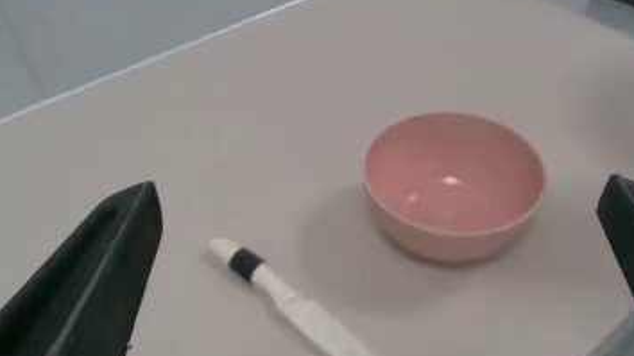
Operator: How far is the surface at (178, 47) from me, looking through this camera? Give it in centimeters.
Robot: 76.4 centimetres
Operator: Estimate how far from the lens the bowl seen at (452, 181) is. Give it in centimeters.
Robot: 54.2 centimetres
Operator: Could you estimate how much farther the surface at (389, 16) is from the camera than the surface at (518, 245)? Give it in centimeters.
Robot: 30.5 centimetres
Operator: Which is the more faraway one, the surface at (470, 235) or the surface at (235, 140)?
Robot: the surface at (235, 140)
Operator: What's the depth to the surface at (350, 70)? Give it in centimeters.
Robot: 74.7 centimetres
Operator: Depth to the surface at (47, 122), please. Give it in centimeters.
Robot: 67.0 centimetres
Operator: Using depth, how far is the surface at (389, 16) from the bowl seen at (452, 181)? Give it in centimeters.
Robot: 35.7 centimetres
